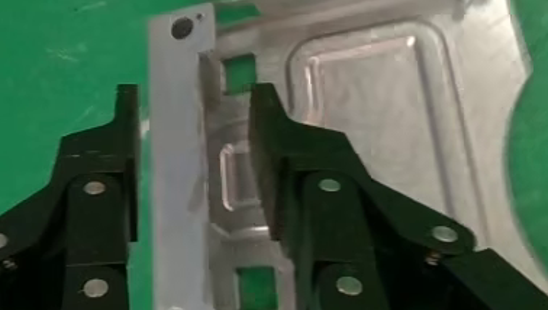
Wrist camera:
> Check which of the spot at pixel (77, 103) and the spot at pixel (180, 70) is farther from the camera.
the spot at pixel (77, 103)
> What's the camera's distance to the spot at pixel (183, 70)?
19.5 cm
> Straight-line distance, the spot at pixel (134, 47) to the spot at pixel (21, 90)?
5.3 cm
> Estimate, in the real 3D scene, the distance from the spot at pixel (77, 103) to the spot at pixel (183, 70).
6.8 cm
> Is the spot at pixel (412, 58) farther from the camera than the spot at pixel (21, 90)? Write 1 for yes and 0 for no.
0
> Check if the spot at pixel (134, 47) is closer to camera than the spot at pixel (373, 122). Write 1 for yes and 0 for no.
0
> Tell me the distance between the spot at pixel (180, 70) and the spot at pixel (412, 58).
7.4 cm
